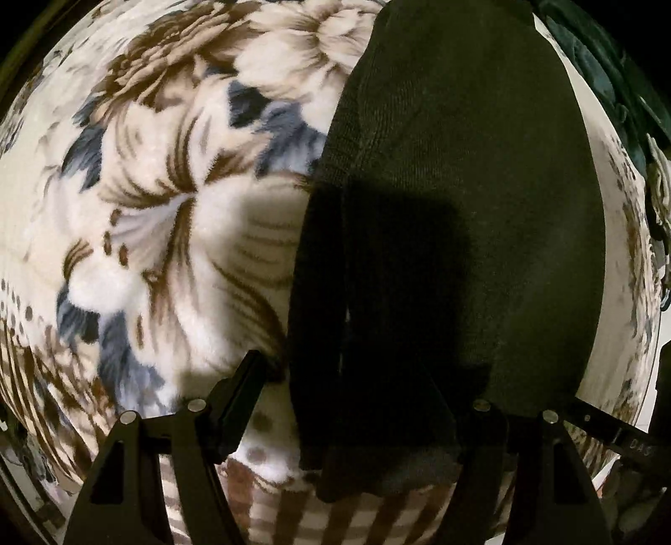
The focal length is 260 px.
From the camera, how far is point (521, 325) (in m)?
0.105

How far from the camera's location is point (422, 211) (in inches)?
4.05

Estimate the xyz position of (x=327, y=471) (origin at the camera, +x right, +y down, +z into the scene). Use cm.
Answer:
(-0.5, 9.2, 10.3)

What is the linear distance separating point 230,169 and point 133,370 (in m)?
0.116

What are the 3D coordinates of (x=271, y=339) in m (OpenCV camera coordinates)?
(-0.028, 0.023, 0.106)

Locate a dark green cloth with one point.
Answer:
[607, 84]

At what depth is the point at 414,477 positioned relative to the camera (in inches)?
3.93

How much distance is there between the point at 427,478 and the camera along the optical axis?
0.100 meters

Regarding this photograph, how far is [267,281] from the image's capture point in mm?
104

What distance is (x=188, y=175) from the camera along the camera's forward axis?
0.100 m

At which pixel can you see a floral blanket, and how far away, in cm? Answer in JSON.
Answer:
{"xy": [176, 201], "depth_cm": 10.1}

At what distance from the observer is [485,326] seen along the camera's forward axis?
10.5 cm

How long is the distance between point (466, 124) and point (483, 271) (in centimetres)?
7.4

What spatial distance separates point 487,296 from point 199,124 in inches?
6.47

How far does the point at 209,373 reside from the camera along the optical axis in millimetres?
104

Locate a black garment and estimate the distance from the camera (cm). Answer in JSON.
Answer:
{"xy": [453, 201], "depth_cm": 10.2}

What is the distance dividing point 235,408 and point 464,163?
14.0 cm
